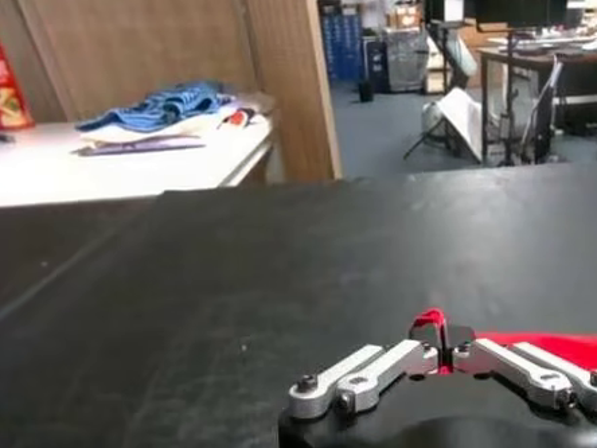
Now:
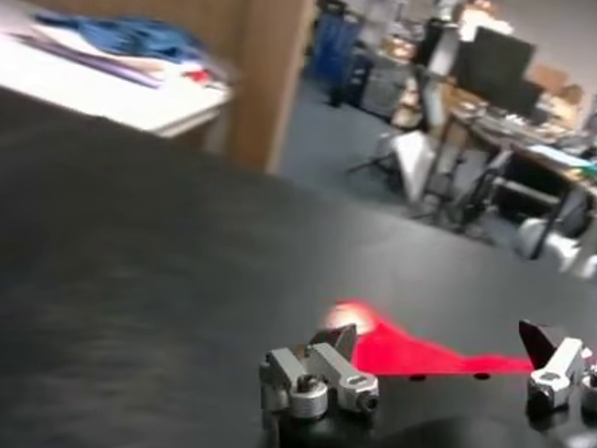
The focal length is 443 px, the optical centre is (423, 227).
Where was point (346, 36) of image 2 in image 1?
[351, 30]
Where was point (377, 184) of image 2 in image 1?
[438, 156]
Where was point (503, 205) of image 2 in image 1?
[568, 124]
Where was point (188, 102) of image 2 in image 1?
[239, 146]
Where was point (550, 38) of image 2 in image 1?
out of view
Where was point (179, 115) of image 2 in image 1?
[237, 161]
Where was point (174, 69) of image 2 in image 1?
[212, 121]
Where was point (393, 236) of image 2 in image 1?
[499, 189]
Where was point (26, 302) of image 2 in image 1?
[160, 412]
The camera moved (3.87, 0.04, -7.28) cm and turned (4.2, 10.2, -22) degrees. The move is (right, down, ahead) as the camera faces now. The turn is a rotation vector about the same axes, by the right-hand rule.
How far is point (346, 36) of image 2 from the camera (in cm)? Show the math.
In image 1: (351, 30)
Lens distortion: small
Corrected for the turn = (351, 30) rotated by (-4.2, -10.2, 22) degrees = (347, 35)
Shift in x = 347 - 346 = 1 px, too small to triangulate
Depth ~ 689.7 cm
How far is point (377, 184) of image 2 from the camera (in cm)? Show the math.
In image 1: (438, 156)
Lens distortion: small
Corrected for the turn = (438, 156) rotated by (-4.2, -10.2, 22) degrees = (380, 184)
Shift in x = 380 - 377 = 3 px, too small to triangulate
Depth ~ 338.1 cm
